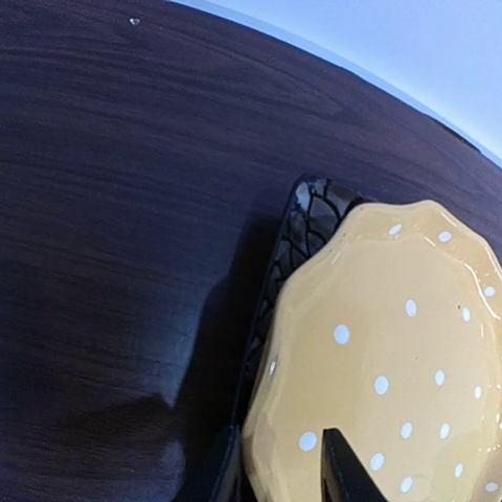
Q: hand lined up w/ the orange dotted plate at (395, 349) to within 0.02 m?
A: no
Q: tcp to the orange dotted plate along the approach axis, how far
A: 0.053 m
